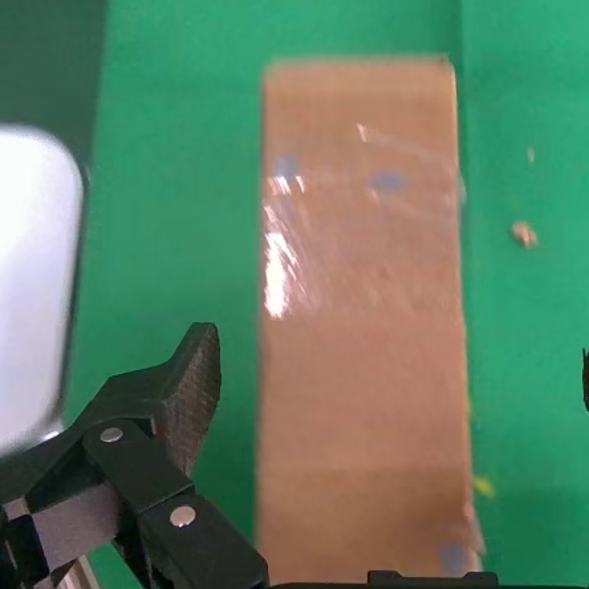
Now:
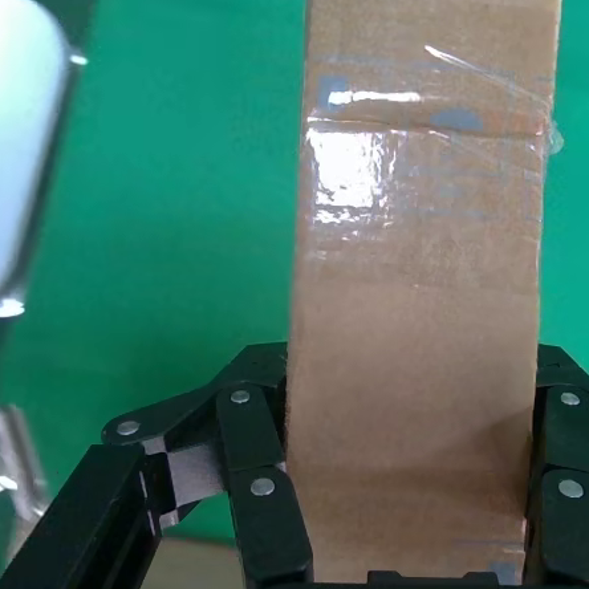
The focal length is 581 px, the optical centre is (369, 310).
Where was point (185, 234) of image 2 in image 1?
[225, 326]
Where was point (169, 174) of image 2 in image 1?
[199, 269]
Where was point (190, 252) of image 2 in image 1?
[233, 344]
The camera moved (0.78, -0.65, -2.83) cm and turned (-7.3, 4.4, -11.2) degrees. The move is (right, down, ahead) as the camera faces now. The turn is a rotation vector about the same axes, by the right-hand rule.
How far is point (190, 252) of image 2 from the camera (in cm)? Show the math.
Match in image 1: (233, 344)
Lens distortion: small
Corrected for the turn = (233, 344) rotated by (7.3, -4.4, 11.2) degrees = (188, 238)
Parallax in y = 238 - 252 = -14 px
Pixels from centre = 238 - 310 = -72 px
Depth = (focal length × move down - pixels from centre × move ahead) / parallax = (581 × (-0.65) - (-72) × (-2.83)) / (-14) = (-377.65 - 203.76) / (-14) = -581.41 / (-14) = 41.5 cm
